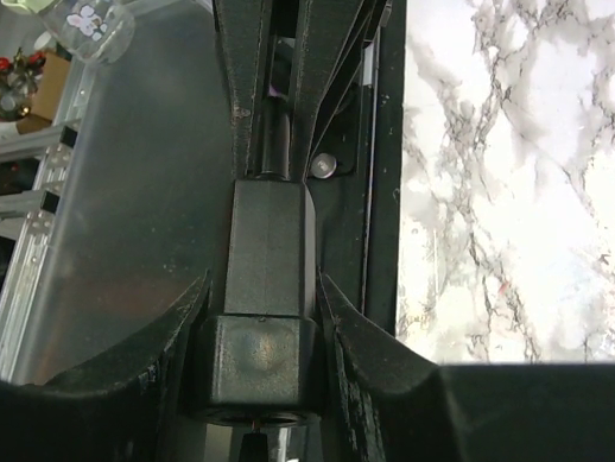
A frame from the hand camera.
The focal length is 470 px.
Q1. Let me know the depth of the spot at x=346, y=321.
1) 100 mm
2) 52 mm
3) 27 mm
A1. 1) 100 mm

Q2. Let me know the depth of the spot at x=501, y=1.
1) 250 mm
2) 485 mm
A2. 2) 485 mm

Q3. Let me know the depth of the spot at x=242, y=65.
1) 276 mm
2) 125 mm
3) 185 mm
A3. 2) 125 mm

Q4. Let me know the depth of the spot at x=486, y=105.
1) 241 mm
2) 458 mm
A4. 2) 458 mm

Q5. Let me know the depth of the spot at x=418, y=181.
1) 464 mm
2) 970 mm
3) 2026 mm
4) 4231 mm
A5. 1) 464 mm

